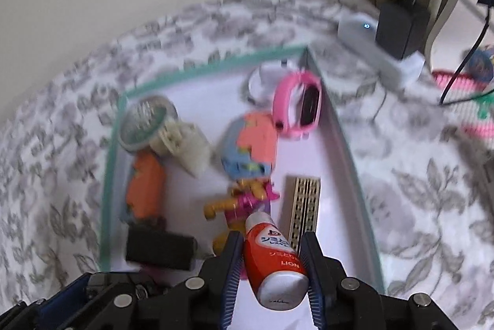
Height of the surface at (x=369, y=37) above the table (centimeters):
2.7
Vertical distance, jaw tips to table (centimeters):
6.7
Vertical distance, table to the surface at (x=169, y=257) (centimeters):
4.2
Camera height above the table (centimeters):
19.9
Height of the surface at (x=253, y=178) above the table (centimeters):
2.7
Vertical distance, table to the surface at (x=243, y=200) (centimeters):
2.9
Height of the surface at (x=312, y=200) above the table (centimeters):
1.7
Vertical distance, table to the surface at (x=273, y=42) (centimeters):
0.0
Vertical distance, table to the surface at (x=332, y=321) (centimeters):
11.8
